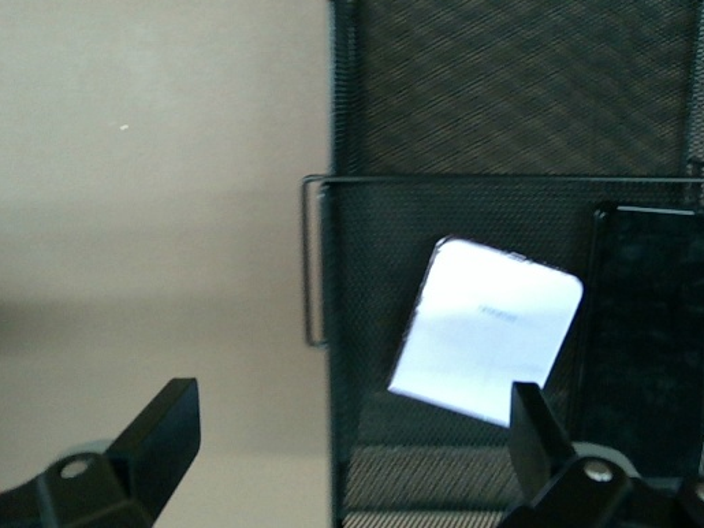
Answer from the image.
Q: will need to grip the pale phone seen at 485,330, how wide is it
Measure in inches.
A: 3.0 inches.
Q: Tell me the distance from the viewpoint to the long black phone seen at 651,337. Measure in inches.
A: 10.5 inches.
